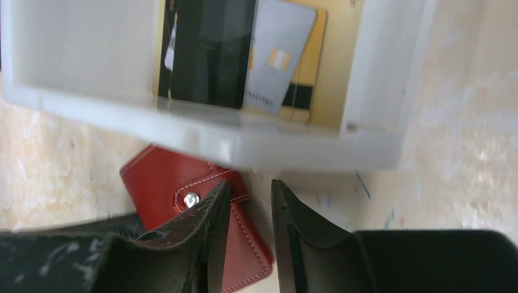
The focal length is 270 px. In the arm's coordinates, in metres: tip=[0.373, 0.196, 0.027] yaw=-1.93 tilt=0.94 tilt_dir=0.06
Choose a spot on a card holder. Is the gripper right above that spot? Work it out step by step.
Card holder: pixel (166, 177)
Where the gripper would land: (260, 181)
Offset right in the image ≈ -0.057 m
Offset up in the image ≈ 0.001 m
Image right, in the arm's axes = (cos(yaw), sin(yaw)) = (cos(-1.93), sin(-1.93)) = (-0.352, -0.936)
Image up, in the arm's axes = (-sin(yaw), cos(yaw)) = (0.936, -0.352)
Move = offset right · image right + offset up · image up = -0.057 · (-0.352, -0.936) + 0.001 · (0.936, -0.352) = (0.021, 0.053) m
Goal = tip + move = (0.373, 0.196) + (0.021, 0.053) = (0.394, 0.249) m
Distance to move = √(0.021² + 0.053²) = 0.057 m
Lined up (within 0.02 m)? 0.057 ≥ 0.02, so no
